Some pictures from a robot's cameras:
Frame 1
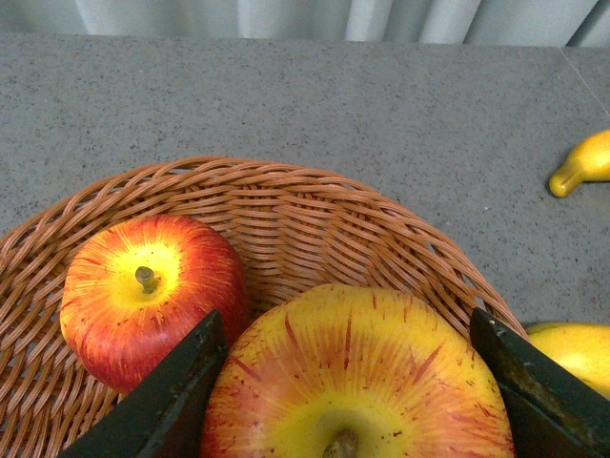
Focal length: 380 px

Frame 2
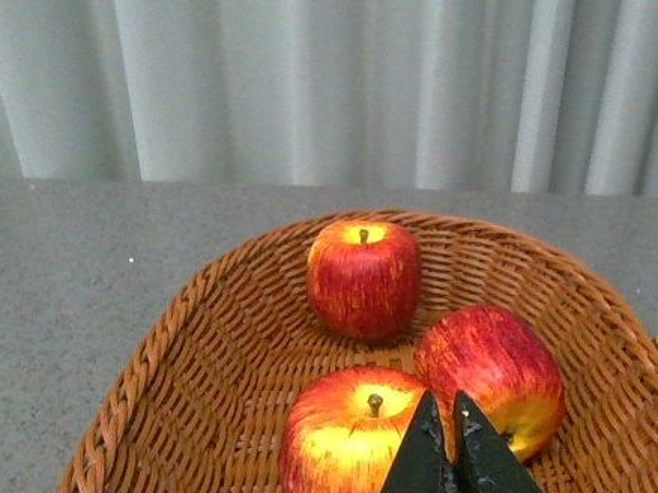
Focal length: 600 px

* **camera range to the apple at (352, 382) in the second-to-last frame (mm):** 73
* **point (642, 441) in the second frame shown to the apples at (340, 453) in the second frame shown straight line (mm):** 133
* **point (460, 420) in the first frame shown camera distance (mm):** 68
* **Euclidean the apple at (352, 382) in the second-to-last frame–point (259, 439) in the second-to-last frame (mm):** 20
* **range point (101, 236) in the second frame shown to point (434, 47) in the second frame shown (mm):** 355
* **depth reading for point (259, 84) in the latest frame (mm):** 636
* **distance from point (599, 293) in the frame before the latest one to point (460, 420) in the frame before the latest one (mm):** 243
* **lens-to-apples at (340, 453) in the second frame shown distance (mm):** 211
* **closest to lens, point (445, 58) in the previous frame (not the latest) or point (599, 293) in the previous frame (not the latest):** point (599, 293) in the previous frame (not the latest)
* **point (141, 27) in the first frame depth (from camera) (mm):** 347
